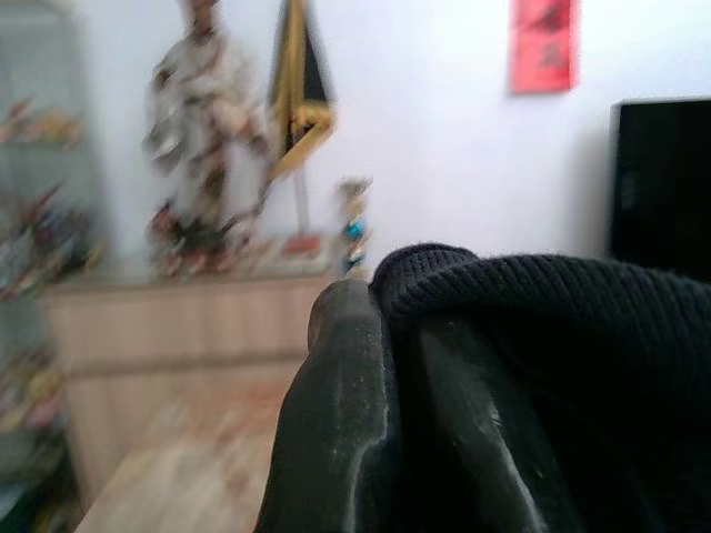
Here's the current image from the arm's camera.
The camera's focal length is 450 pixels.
(1) Give me the range from the camera to the surface at <242, 490>. I need it in centimetres. Return JSON.
Solution: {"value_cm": 49.5}
(2) Depth of the surface at <504, 281> from the viewer (centimetres)? Return JSON.
Solution: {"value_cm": 6.8}
(3) For this image, determine the depth of the surface at <368, 301>. I need it in centimetres. Return JSON.
Solution: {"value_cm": 7.8}
(4) From the camera, how far is the surface at <459, 359> (centimetres)? Return JSON.
Solution: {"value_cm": 6.3}
(5) The surface at <542, 277> is how far from the camera (centimetres)? Return JSON.
Solution: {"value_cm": 6.6}
